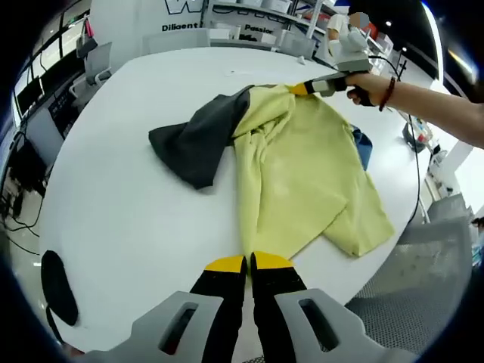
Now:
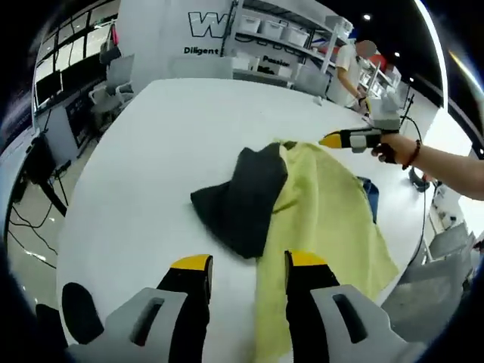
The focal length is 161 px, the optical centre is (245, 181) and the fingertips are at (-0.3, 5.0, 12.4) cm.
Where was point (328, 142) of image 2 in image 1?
[296, 90]
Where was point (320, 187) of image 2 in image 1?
[295, 128]
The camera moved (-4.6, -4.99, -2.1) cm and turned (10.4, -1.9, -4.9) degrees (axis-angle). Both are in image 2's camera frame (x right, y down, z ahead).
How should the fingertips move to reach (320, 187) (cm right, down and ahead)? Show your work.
In image 1: (295, 128)
Lens distortion: too large to triangulate
Depth ≈ 30.0 cm
Right of the camera ≈ 15.1 cm
Down from the camera ≈ 1.3 cm
Offset = (right, down, depth) − fingertips = (15.1, 1.3, 30.0) − (-0.3, 5.0, 12.4) = (15.4, -3.7, 17.6) cm
If I closed now, would that point be between the fingertips? no
